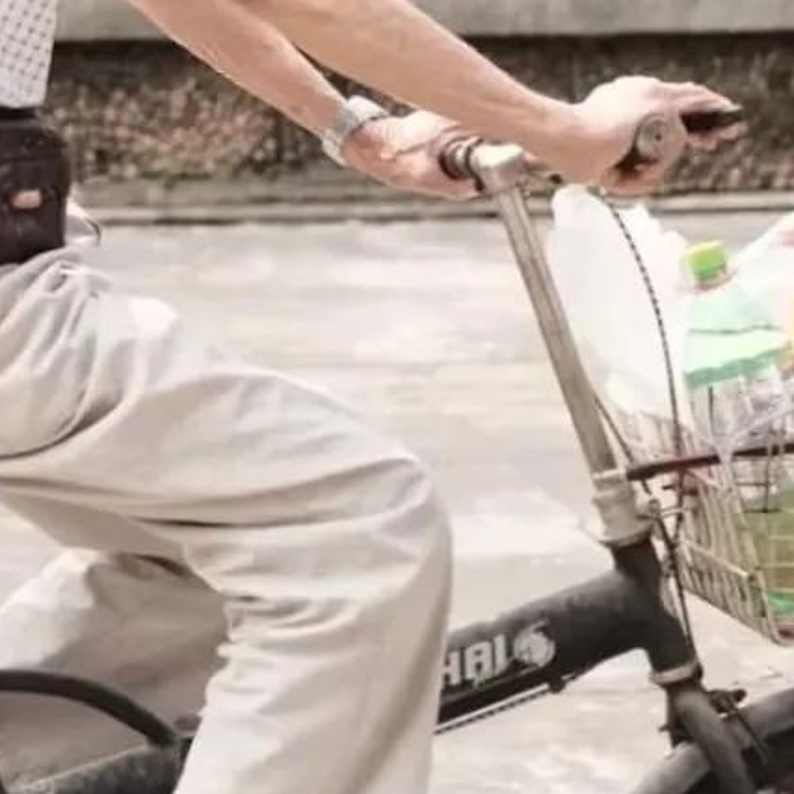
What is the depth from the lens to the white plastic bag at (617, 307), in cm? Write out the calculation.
Edges: (624, 202), (621, 421)
Actual size across the line of sight ≈ 16.5 cm
Size in pixels = √((624 - 621)² + (421 - 202)²) = 219 px
Focal length ≈ 4150 px
Distance = focal length · actual size / size in pixels = 4150 · 16.5 / 219 = 312.7 cm
